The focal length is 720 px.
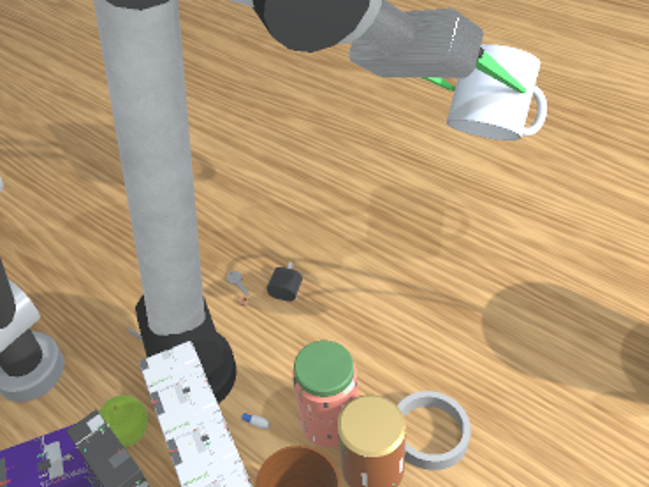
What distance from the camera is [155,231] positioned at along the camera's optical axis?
0.731m

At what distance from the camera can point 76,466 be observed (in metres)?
0.818

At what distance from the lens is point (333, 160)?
125.9 centimetres

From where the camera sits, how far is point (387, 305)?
1047 millimetres

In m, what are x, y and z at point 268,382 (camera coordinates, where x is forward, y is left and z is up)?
(0.972, 0.076, -0.185)

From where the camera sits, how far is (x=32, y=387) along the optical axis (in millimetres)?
949

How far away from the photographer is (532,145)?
1.254 metres

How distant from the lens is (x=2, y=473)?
0.816 meters

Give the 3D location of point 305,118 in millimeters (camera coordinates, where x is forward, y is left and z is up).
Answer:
(1343, 37, 232)

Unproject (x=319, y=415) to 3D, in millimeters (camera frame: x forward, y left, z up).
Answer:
(845, 7, -198)

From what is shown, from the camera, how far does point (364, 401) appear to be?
32.40 inches

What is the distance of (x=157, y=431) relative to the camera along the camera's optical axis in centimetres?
93.1
